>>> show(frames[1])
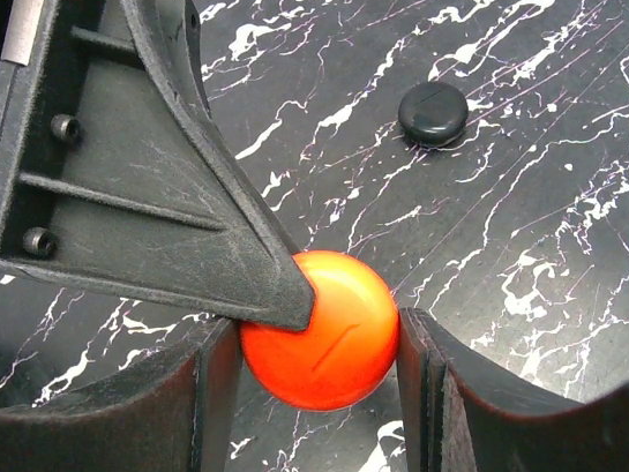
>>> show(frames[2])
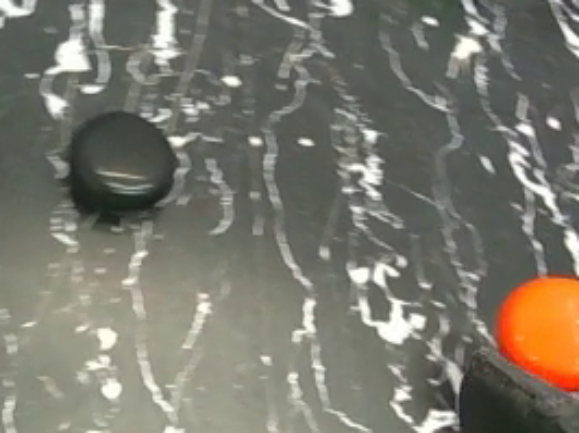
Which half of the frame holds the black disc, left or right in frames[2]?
left

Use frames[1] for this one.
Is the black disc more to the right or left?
right

